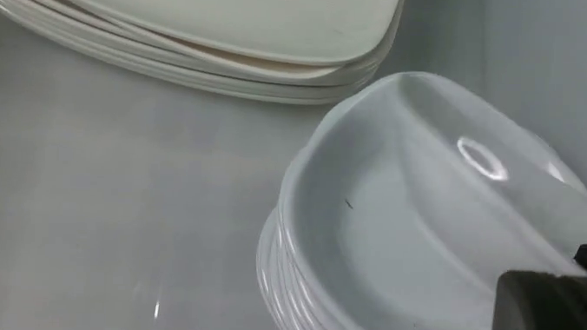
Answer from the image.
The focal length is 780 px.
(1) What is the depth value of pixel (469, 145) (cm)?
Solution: 34.9
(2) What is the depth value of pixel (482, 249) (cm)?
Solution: 34.1
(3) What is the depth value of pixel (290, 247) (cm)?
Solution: 31.2
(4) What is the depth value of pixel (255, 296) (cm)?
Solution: 40.8
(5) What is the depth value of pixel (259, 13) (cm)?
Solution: 40.2
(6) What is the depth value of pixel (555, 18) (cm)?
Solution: 42.8
